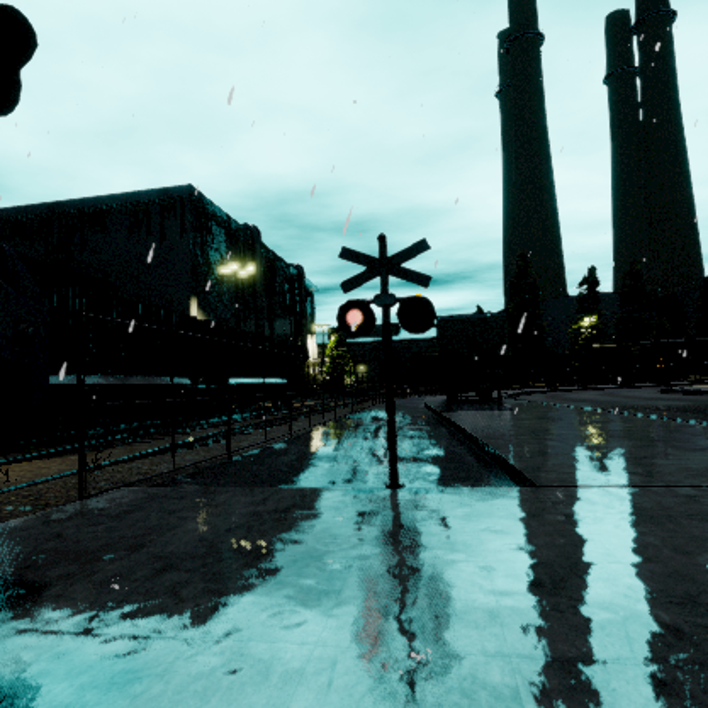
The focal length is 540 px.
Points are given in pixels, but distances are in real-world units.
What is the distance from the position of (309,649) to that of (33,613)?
1.57m

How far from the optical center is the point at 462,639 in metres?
2.45

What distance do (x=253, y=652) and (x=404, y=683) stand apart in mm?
679

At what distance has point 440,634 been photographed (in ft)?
8.20

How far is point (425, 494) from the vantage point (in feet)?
18.5

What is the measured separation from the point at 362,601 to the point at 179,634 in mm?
943

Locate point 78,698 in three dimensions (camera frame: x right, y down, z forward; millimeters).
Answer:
(-1048, 1311, 1993)

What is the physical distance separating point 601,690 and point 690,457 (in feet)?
21.6

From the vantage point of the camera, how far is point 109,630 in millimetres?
2570

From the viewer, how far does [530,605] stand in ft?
9.22

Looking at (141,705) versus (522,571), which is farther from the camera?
(522,571)

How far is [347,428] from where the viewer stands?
55.0ft

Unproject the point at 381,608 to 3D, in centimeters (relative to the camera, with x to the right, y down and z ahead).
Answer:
(13, 131, 279)

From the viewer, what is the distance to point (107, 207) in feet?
127

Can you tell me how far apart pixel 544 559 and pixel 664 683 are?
1439mm

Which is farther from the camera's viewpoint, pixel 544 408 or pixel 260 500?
pixel 544 408

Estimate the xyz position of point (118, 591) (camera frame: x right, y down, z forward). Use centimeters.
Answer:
(-138, 139, 308)

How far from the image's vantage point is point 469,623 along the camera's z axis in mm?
2602

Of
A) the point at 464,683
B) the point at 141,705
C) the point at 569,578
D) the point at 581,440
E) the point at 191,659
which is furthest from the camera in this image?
the point at 581,440

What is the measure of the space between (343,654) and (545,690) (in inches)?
31.4

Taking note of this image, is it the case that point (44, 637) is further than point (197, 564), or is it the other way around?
point (197, 564)

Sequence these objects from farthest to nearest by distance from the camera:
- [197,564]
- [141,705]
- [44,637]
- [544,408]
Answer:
[544,408] > [197,564] > [44,637] > [141,705]

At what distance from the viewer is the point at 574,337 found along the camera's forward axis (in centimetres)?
7881
